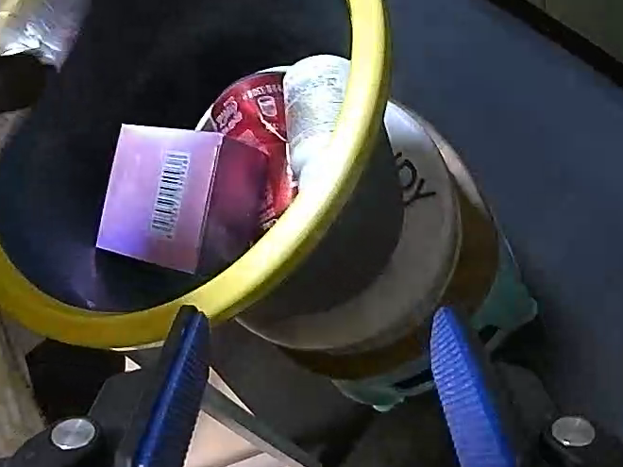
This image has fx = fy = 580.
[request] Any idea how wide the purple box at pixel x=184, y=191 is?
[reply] 92 mm
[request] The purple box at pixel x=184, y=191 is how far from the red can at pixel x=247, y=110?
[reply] 74 mm
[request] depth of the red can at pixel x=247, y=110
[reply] 359 mm
